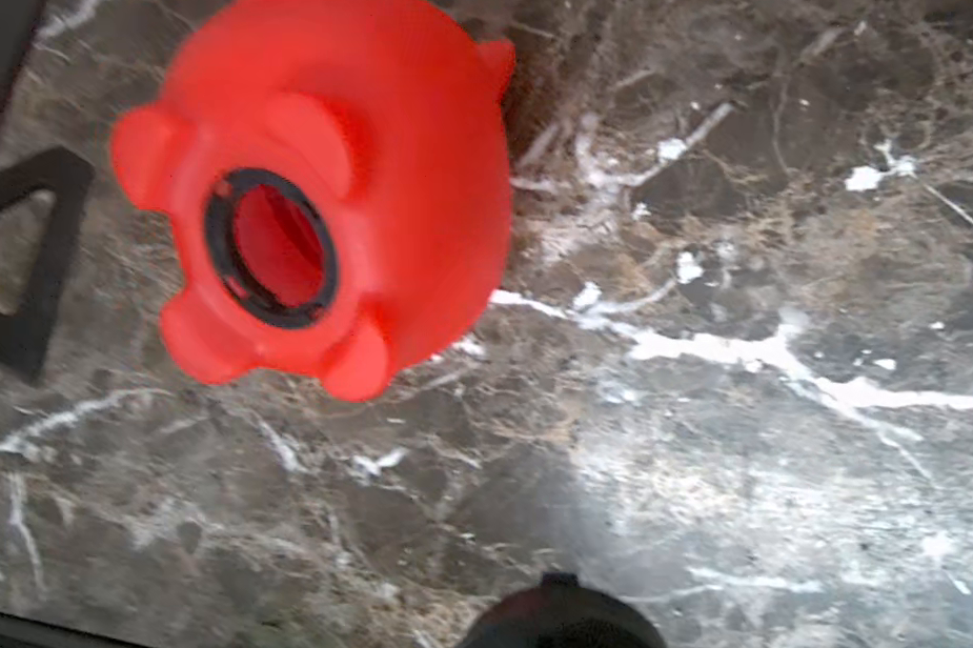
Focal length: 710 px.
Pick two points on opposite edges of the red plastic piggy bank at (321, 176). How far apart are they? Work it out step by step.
True size ~ 10.6 cm
Endpoints: (115, 174), (509, 179)
Apparent size = sqrt((509 - 115)**2 + (179 - 174)**2) = 394 px
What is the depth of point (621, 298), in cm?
26.2
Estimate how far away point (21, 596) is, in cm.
40.3
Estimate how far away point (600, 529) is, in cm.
27.8
